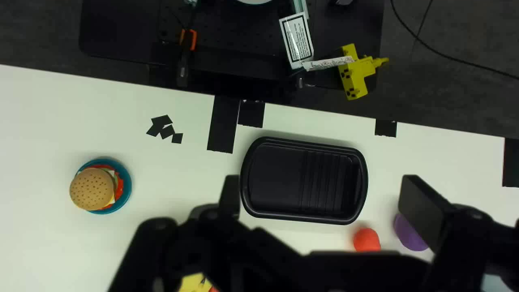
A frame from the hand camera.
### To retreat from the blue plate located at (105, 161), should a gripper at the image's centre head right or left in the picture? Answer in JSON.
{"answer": "right"}

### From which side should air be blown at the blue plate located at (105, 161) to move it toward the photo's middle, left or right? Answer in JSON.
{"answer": "left"}

